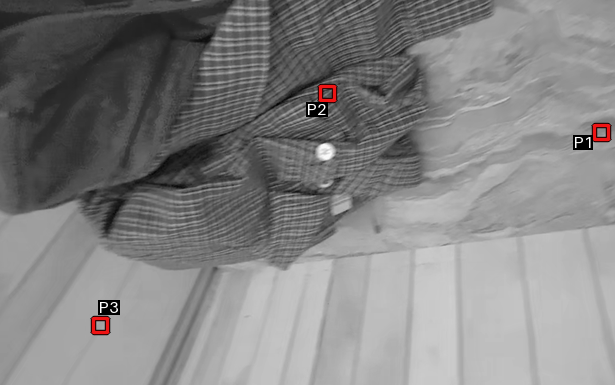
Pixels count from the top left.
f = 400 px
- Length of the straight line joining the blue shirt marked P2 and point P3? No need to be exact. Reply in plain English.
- Somewhere around 567 millimetres.
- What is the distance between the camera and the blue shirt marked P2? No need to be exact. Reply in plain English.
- 294 millimetres, roughly.
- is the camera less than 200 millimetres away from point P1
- no
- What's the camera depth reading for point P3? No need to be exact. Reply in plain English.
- It's 674 millimetres away.
